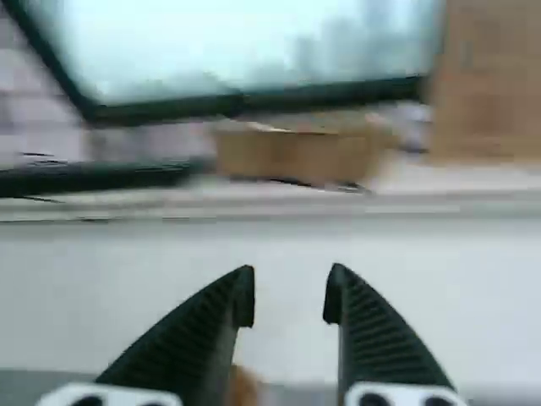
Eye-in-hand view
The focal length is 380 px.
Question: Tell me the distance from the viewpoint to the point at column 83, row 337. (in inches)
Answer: Approx. 21.1 in

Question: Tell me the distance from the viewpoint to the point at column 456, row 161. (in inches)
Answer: Approx. 15.9 in

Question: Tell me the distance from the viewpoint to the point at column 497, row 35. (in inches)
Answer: Approx. 14.2 in

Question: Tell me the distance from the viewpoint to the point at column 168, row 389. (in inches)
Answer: Approx. 3.1 in

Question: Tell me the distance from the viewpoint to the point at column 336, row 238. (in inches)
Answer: Approx. 16.8 in

